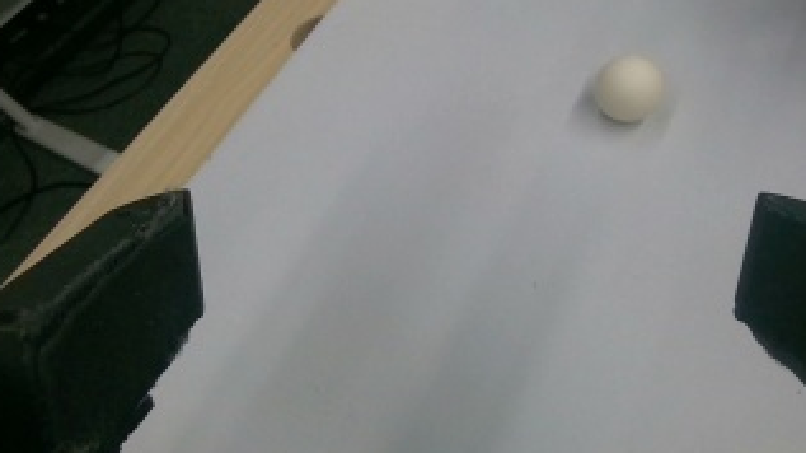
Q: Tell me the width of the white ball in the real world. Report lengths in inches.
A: About 1.5 inches across.
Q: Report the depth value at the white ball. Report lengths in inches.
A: The white ball sits about 12.6 inches away.
